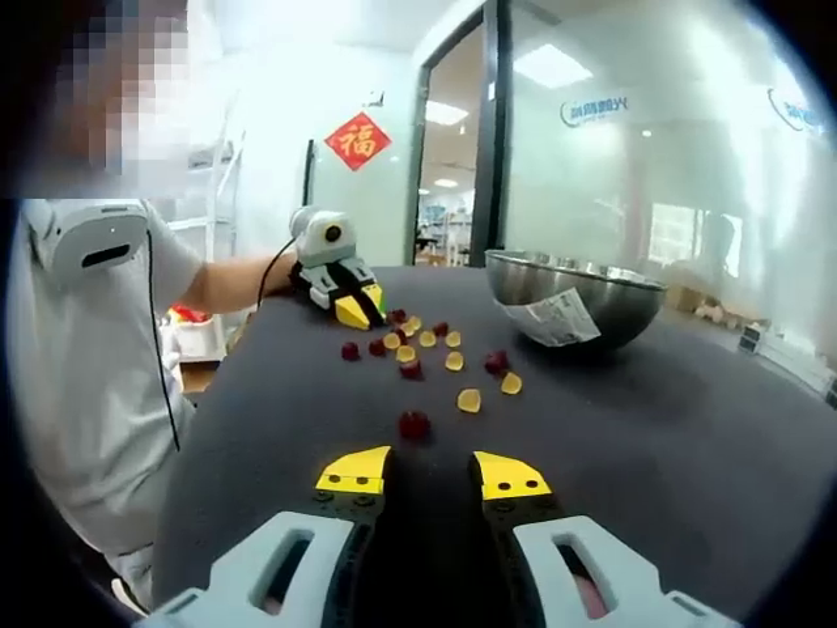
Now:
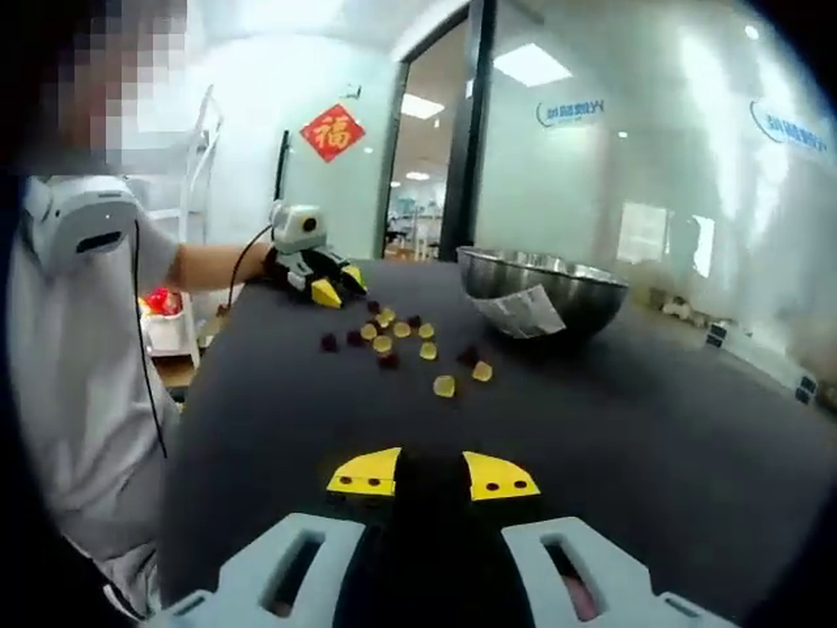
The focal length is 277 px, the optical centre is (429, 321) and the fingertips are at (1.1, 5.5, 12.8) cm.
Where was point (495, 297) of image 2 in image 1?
[525, 303]
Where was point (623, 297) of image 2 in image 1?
[660, 300]
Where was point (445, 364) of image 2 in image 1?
[471, 375]
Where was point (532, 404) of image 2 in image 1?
[564, 419]
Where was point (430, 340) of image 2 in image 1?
[457, 350]
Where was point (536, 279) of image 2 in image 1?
[569, 282]
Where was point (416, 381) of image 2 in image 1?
[439, 393]
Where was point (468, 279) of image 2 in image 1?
[498, 284]
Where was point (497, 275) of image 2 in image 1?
[528, 279]
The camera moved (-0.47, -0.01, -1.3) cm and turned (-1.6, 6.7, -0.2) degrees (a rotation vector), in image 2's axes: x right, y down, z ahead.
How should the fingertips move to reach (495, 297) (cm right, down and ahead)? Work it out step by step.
Same point in image 1: (525, 303)
Lens distortion: small
Without the rotation = (525, 303) rotated by (1.6, -6.7, 0.2) degrees = (490, 296)
Parallax in x = 490 - 495 = -5 px, too small to triangulate
Depth by eye ≈ 24.6 cm
Right of the camera = (x - centre x) · depth / focal length = (495 - 429) · 24.6 / 277 = 5.9 cm
Down from the camera = (y - centre y) · depth / focal length = (297 - 321) · 24.6 / 277 = -2.1 cm
From the fingertips = (right, down, depth) - fingertips = (5.9, -2.1, 24.6) - (1.1, 5.5, 12.8) = (4.8, -7.6, 11.8) cm
Between the fingers? no
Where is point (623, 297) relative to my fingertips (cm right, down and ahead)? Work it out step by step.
Same point in image 1: (660, 300)
Lens distortion: too large to triangulate
Depth by eye ≈ 22.2 cm
Right of the camera ≈ 18.9 cm
Down from the camera ≈ -2.3 cm
From the fingertips = (right, down, depth) - fingertips = (18.9, -2.3, 22.2) - (1.1, 5.5, 12.8) = (17.8, -7.8, 9.4) cm
Between the fingers? no
